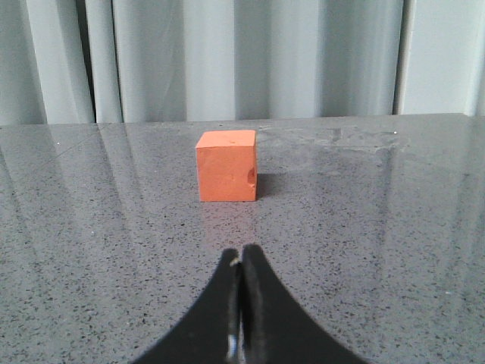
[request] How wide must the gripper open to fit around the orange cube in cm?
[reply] about 6.1 centimetres
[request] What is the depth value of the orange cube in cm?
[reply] about 37.6 centimetres
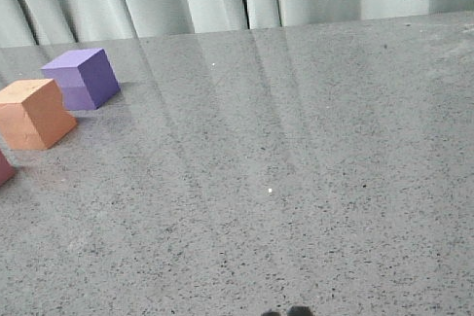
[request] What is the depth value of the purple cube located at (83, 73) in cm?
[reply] about 61.3 centimetres
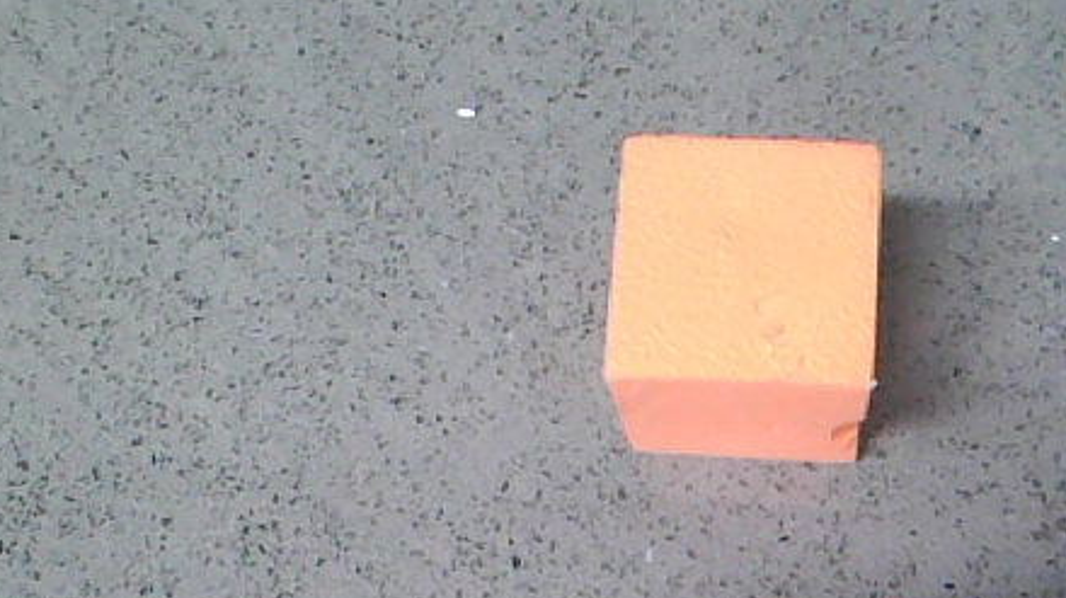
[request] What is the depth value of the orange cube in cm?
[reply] about 27.0 centimetres
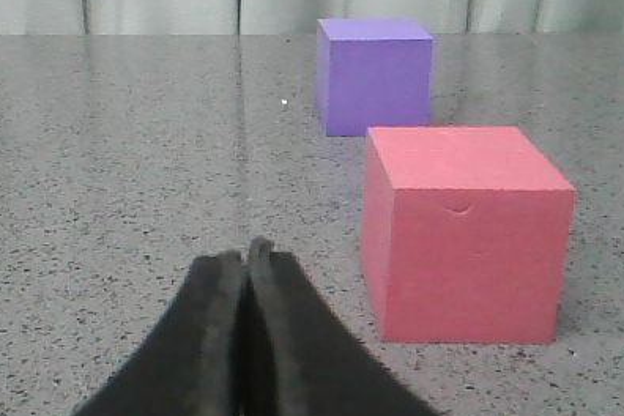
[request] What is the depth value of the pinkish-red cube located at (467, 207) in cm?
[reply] about 25.6 centimetres
